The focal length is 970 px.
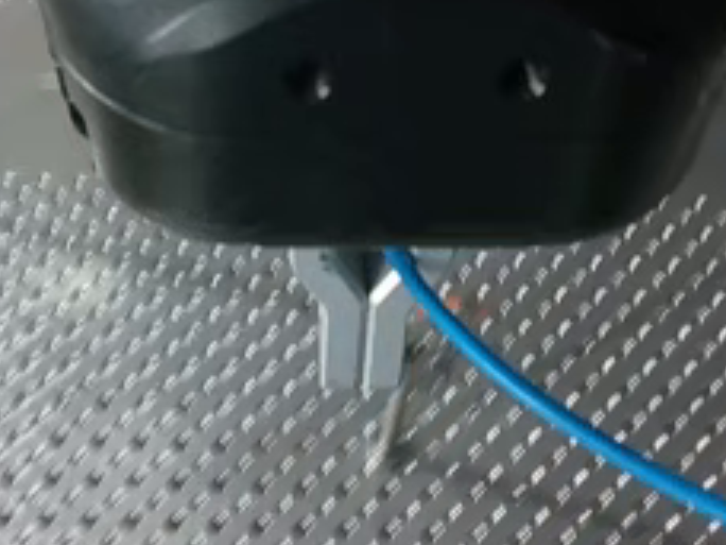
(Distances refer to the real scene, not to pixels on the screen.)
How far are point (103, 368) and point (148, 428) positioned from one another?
0.041 meters

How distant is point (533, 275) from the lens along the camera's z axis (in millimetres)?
520

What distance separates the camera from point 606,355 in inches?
19.63

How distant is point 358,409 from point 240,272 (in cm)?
9.8

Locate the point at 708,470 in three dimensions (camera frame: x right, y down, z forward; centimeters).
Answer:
(16.4, 9.5, 47.5)

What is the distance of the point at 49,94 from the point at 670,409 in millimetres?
381

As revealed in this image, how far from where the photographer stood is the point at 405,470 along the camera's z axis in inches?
18.28

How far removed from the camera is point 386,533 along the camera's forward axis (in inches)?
17.68

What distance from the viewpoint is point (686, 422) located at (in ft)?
1.590

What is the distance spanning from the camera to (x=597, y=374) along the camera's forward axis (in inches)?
19.44

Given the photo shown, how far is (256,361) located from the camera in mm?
485

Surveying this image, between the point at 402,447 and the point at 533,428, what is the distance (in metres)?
0.065

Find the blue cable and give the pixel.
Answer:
(622,460)

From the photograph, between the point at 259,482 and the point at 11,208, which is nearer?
the point at 259,482

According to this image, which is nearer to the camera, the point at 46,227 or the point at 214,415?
the point at 214,415

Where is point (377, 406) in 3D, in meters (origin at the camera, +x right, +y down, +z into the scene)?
(0.007, 0.066, 0.478)

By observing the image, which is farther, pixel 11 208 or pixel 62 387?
pixel 11 208

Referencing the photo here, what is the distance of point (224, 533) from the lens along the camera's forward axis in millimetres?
443
